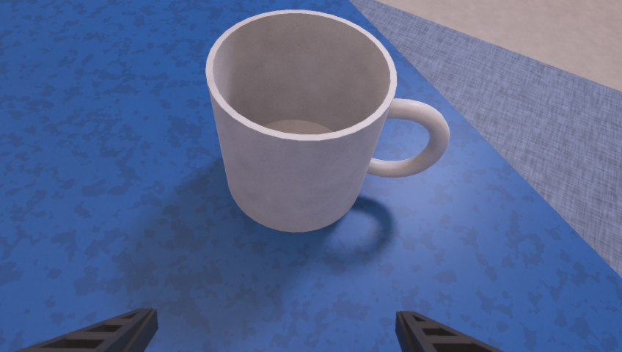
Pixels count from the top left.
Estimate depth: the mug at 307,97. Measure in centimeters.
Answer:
24.4 cm
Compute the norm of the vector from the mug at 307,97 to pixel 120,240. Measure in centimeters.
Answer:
14.1 cm
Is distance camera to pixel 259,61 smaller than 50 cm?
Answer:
Yes
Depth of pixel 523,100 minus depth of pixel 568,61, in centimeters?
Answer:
-156.4 cm
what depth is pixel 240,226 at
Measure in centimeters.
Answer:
21.9 cm
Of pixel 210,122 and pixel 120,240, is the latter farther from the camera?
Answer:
No
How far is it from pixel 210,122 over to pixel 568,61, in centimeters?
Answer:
216.3 cm
